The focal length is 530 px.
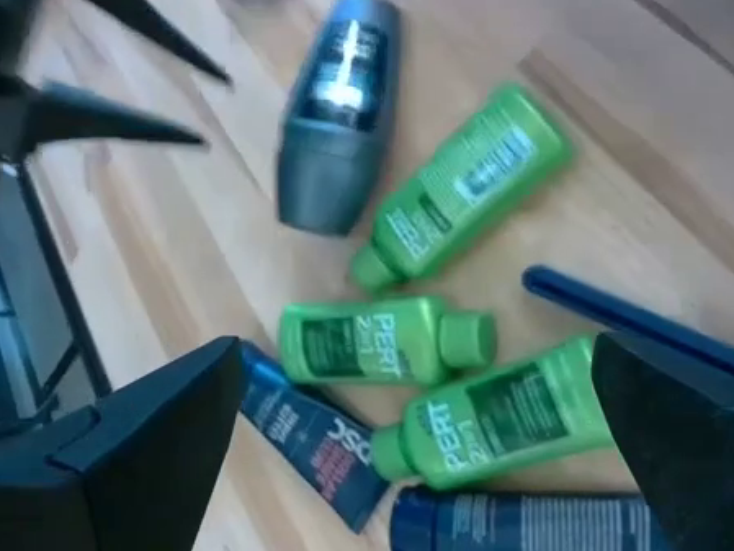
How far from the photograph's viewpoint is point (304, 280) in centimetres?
27.3

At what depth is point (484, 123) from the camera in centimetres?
19.3

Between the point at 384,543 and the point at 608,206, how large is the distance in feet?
0.56

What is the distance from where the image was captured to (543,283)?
0.646 feet

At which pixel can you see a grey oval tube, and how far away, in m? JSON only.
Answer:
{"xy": [334, 129], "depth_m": 0.223}

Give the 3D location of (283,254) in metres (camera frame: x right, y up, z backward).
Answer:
(-0.044, 0.011, -0.282)

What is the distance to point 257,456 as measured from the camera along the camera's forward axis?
0.29m

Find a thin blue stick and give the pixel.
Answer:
(648,329)

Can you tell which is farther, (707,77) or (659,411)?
(707,77)

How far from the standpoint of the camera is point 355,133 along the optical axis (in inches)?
8.83

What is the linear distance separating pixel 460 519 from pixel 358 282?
0.10 meters

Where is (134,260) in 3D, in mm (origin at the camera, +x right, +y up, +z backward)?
(-155, 10, -361)

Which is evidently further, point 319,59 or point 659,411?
point 319,59

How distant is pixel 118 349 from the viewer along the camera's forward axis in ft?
1.20

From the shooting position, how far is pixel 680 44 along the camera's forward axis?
0.18 m

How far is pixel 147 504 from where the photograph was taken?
72mm

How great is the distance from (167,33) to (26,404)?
2491mm

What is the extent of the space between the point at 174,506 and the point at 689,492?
7.7cm

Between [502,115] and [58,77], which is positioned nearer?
[502,115]
